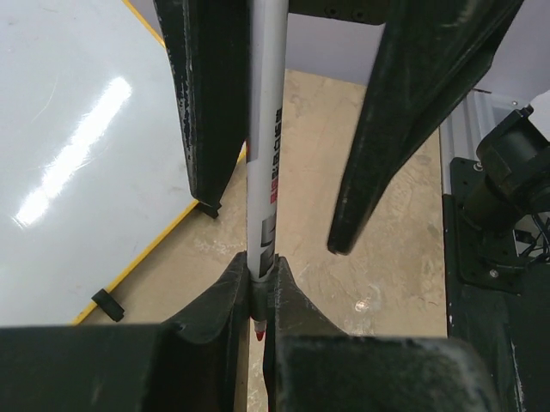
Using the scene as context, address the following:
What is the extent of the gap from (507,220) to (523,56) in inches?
13.01

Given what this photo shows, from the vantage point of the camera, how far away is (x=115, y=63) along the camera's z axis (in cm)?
36.5

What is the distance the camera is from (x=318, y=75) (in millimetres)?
597

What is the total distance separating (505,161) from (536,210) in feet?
0.189

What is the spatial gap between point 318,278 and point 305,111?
28.7 centimetres

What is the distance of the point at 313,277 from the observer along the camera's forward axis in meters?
0.374

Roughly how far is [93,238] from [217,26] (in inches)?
11.65

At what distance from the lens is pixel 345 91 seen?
57.8 centimetres

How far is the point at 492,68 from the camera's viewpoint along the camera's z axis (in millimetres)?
567

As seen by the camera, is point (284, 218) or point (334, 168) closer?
point (284, 218)

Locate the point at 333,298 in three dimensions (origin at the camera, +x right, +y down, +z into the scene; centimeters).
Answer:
(5.7, 9.7, 36.2)

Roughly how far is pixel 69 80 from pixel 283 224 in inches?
10.83

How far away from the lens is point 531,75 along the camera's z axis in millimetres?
556

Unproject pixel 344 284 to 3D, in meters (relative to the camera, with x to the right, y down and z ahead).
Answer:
(0.071, 0.084, 0.373)

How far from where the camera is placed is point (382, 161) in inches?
3.04

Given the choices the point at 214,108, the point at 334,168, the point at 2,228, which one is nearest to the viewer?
the point at 214,108

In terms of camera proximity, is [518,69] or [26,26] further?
[518,69]

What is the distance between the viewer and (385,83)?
0.069 m

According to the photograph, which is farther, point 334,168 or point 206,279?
point 334,168

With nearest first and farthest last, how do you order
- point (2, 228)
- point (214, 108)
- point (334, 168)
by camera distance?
point (214, 108) → point (2, 228) → point (334, 168)

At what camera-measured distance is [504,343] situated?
13.44 inches

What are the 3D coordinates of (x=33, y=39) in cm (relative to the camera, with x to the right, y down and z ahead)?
(-24.4, -16.7, 32.7)

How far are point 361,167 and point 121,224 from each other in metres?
0.315
